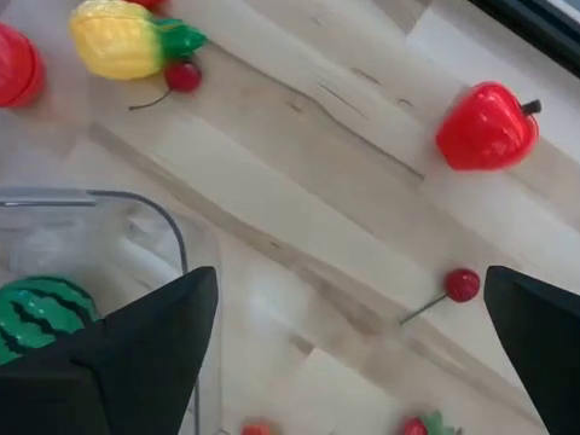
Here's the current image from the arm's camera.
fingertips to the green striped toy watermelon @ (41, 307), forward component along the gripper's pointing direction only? Still 3.8 inches.
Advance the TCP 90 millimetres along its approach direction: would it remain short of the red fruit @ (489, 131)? Yes
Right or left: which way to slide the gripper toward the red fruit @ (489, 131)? I'm going with right.
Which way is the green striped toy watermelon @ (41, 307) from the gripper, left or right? Looks like left.
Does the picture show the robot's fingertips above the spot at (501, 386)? Yes.
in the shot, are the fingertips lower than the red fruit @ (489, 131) Yes.
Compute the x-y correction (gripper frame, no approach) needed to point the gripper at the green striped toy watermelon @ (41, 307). Move the gripper 6.9 inches to the left and 2.9 inches down.
